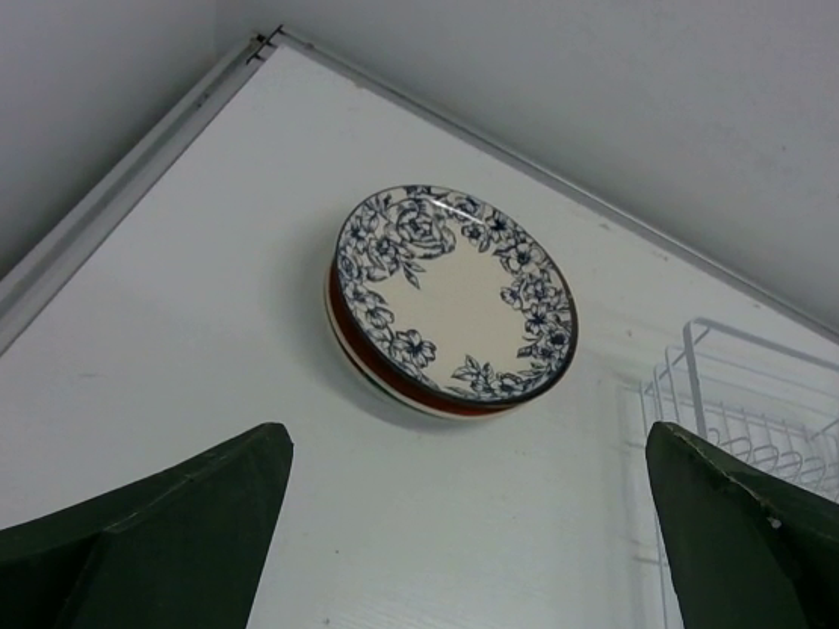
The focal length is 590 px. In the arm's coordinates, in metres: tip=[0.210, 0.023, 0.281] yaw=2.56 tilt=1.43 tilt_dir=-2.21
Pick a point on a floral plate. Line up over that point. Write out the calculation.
Floral plate: at (455, 292)
Where the gripper would land: (300, 605)
Gap right in the image ~ 0.090 m
Gap up in the image ~ 0.264 m
Image right, in the arm's axes = (cos(yaw), sin(yaw)) = (cos(2.56), sin(2.56)) = (-0.836, 0.549)
Image up, in the arm's axes = (-sin(yaw), cos(yaw)) = (-0.549, -0.836)
Move = gap right * image right + gap up * image up = 0.090 * (-0.836, 0.549) + 0.264 * (-0.549, -0.836) = (-0.220, -0.171) m
Goal = tip + move = (0.210, 0.023) + (-0.220, -0.171) = (-0.010, -0.148) m
Length of the move = sqrt((-0.220)**2 + (-0.171)**2) = 0.279 m
Lined up already (within 0.02 m)? 0.279 >= 0.02, so no
